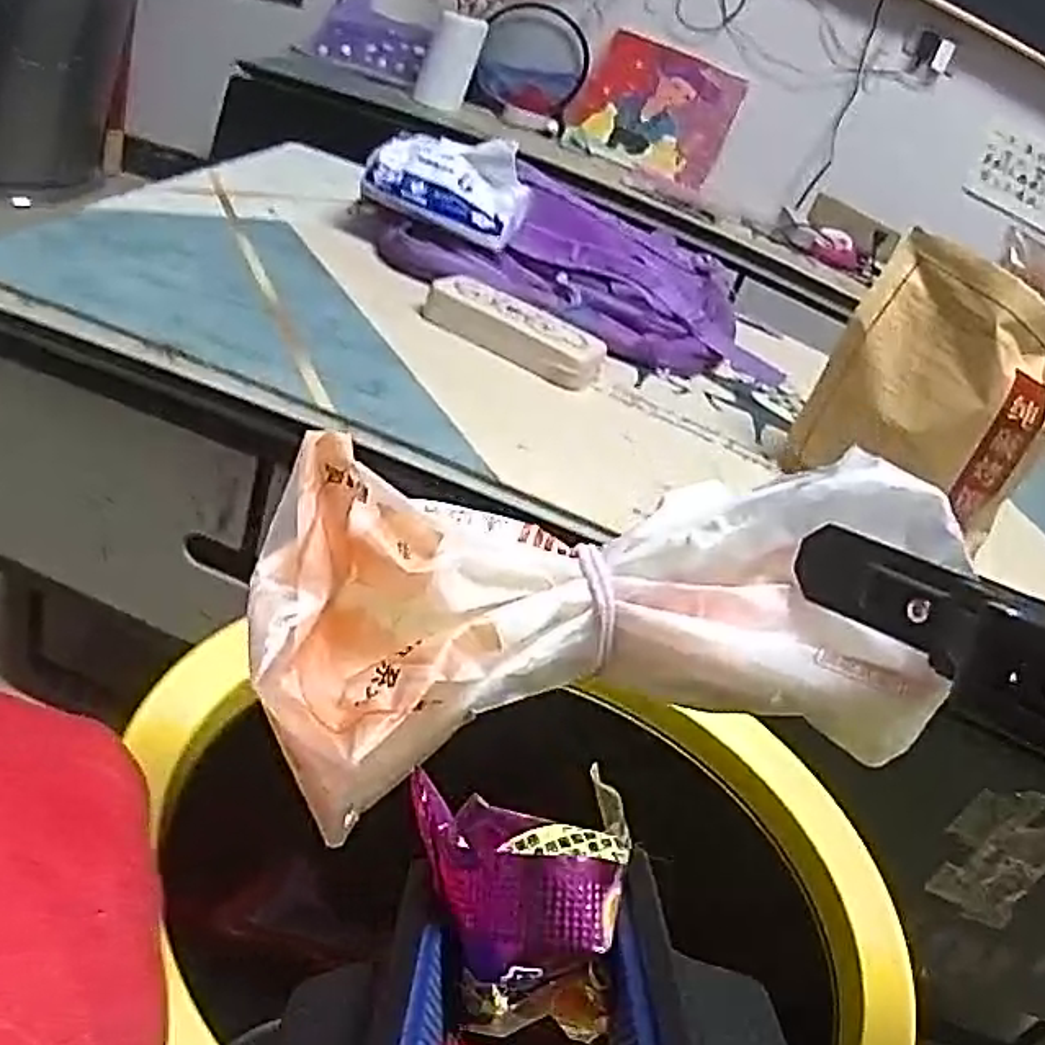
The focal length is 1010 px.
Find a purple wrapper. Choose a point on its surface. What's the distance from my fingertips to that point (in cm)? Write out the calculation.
Where the fingertips would meet: pixel (515, 922), depth ≈ 13.1 cm
Purple wrapper: pixel (530, 892), depth ≈ 10.6 cm
Forward = object depth - fingertip depth = 10.6 - 13.1 = -2.5 cm
Right of the fingertips ≈ 0.2 cm
Down from the fingertips ≈ -1.0 cm
Total distance = √(forward² + right² + down²) = √((-2.5)² + 0.2² + (-1.0)²) = 2.7 cm
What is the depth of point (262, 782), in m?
0.366
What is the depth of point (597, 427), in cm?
78.8
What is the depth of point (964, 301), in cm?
70.1
